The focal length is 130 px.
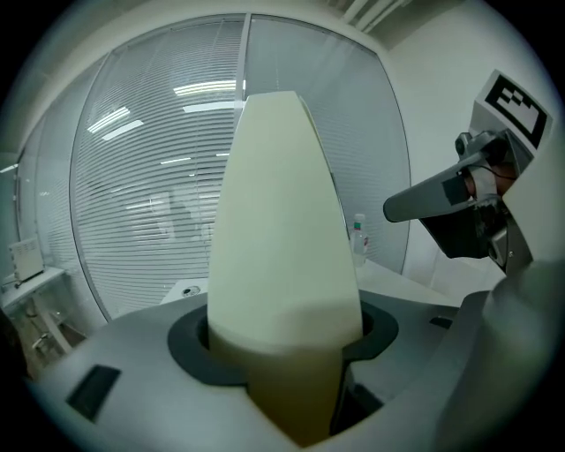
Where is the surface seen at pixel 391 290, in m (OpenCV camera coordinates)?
(0.334, 0.206, 0.320)

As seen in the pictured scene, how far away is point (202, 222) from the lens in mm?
460

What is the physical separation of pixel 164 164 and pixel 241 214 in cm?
58.1

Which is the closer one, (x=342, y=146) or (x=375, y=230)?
(x=342, y=146)

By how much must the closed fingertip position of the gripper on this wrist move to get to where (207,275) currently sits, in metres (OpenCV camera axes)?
(-0.320, 0.163, 0.376)

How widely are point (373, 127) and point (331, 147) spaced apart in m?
0.377

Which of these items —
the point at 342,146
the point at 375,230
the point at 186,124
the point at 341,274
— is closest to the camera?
the point at 341,274

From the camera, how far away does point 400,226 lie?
29.37 inches

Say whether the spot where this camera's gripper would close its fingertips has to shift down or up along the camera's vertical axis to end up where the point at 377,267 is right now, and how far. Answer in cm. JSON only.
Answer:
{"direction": "down", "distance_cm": 12.4}

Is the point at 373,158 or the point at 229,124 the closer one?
the point at 229,124

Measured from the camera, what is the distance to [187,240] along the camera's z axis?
1.484 feet

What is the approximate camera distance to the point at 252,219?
0.072 metres

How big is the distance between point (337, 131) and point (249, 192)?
68.8 centimetres

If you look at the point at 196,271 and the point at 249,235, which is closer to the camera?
the point at 249,235

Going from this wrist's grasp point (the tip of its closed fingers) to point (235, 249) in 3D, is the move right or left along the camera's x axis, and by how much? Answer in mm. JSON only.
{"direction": "left", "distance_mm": 35}

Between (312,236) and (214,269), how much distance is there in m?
0.061

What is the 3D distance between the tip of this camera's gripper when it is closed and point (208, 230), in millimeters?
466

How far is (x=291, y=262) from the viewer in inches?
2.73

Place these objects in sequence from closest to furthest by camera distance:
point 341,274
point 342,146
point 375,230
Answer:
1. point 341,274
2. point 342,146
3. point 375,230

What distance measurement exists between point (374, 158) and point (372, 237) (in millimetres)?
451

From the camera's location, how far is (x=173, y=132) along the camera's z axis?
37.3 cm

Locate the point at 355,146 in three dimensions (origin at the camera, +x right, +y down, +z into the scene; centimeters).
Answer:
(36.4, -39.3, 57.2)

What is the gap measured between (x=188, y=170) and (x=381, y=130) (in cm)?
104.5

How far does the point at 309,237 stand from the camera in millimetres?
70

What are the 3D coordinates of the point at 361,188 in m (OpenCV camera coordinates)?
(0.398, -0.179, 0.613)

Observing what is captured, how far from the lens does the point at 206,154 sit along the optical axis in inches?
16.73

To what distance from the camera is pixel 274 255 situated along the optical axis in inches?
2.75
